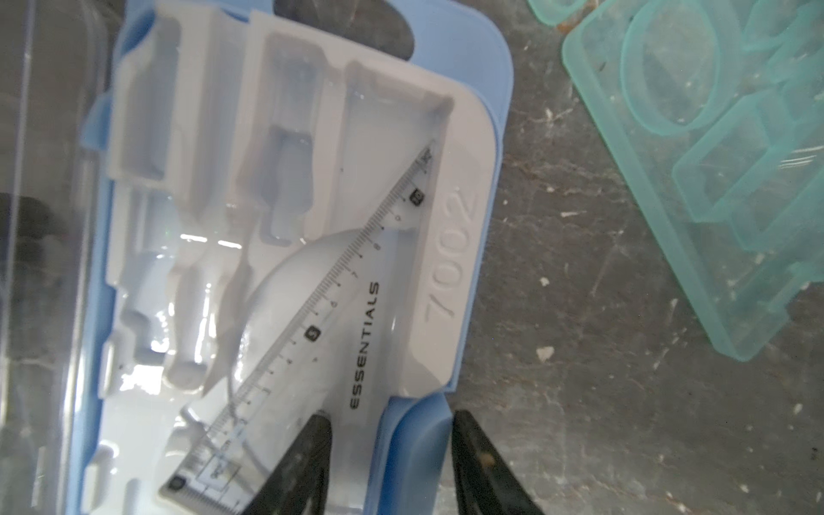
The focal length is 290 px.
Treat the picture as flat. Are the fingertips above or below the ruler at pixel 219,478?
above
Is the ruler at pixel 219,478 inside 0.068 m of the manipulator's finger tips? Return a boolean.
true
